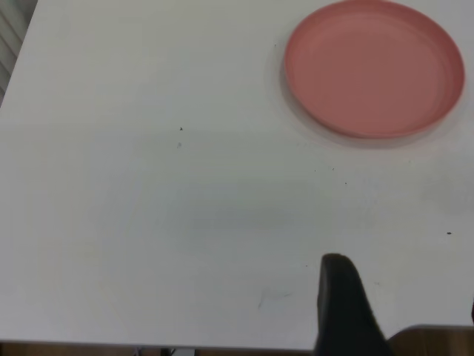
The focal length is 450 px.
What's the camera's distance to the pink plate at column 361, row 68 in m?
Approximately 0.543 metres
